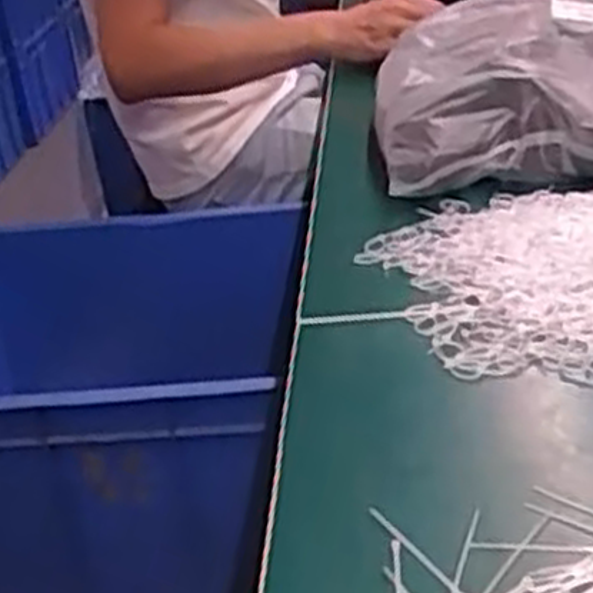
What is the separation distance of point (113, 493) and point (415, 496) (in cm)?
56.4

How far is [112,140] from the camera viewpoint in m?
1.767

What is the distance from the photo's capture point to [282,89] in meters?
1.423

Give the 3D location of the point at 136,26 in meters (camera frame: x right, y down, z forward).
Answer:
(-0.180, -0.303, 1.244)

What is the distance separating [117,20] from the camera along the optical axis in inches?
49.29

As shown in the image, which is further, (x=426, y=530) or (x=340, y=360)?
(x=340, y=360)

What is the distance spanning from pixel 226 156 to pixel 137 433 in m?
0.500

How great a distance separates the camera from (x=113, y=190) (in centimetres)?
179.2

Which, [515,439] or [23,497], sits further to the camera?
[23,497]

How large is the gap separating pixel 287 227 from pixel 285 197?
0.050 m

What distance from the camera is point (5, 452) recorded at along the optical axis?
3.387 ft

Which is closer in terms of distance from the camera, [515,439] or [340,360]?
[515,439]

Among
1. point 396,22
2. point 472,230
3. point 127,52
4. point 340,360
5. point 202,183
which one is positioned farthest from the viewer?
point 202,183

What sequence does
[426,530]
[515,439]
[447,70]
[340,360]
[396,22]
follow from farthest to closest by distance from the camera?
[396,22]
[447,70]
[340,360]
[515,439]
[426,530]

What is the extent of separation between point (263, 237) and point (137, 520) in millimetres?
442

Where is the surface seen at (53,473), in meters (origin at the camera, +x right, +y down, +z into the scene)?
(-0.231, 0.168, 1.043)

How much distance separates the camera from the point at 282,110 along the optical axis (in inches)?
55.70

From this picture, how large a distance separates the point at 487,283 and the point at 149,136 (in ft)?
2.626

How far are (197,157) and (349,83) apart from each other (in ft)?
1.087

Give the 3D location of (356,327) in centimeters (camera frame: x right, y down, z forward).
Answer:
(3.9, 2.1, 71.9)

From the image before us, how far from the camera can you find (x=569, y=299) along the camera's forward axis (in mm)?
691

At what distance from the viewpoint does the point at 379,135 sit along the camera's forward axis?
0.908 metres

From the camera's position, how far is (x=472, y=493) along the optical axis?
0.552 meters
